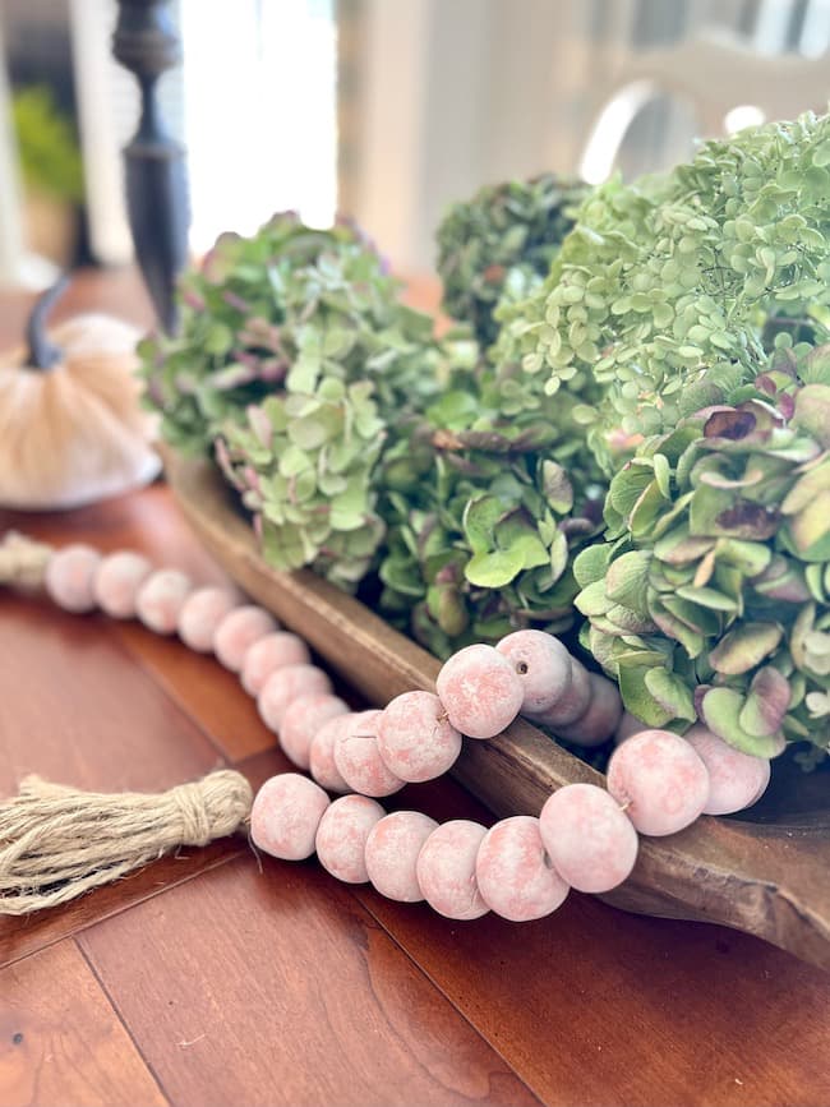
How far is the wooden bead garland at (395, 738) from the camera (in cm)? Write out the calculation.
Edge pixels: (24, 781), (762, 796)
Actual size ≈ 31.0 cm
Size in the image = √((762 − 24)² + (796 − 781)²) = 738 px
Focal length ≈ 930 px
Depth = focal length × actual size / size in the image = 930 × 31.0 / 738 = 39.1 cm
